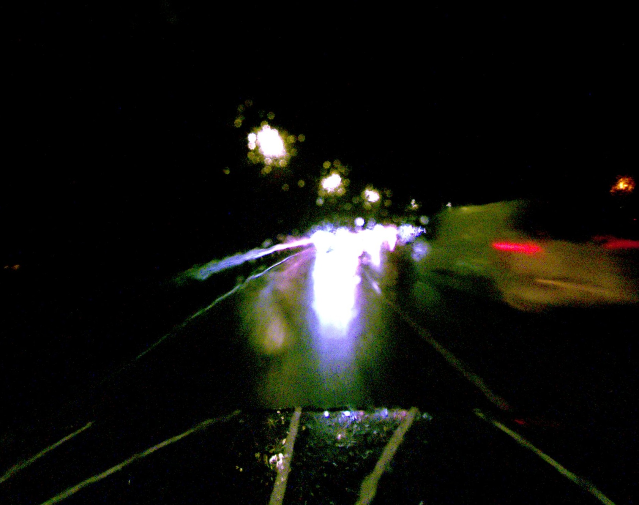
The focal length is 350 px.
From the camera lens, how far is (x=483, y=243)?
5771 mm

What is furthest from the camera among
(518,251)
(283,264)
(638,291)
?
(283,264)

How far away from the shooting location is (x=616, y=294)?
385 cm

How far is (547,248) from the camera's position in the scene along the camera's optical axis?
170 inches

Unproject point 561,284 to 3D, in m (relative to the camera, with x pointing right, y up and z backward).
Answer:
(2.71, -0.36, -4.09)

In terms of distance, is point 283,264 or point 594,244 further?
point 283,264

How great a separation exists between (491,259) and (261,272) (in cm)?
969

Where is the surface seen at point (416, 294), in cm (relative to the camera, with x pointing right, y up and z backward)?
(243, -104, -901)

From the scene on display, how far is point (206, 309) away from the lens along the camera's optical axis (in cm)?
746

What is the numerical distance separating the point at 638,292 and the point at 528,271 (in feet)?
3.32

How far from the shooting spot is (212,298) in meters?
8.59

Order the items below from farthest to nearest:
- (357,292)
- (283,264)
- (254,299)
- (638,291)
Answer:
(283,264)
(357,292)
(254,299)
(638,291)

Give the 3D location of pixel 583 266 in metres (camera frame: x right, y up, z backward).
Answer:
(2.85, -0.15, -3.94)

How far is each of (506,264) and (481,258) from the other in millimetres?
640

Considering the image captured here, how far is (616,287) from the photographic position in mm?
3915

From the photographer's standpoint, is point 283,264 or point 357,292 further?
point 283,264

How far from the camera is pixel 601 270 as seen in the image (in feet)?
12.8

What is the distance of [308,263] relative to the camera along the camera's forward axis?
1751cm

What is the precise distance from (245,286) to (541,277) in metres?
8.06

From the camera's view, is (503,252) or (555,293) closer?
(555,293)

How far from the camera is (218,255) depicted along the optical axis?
81.3ft

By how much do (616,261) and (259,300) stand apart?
6.68 meters

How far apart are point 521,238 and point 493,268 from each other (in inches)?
27.9
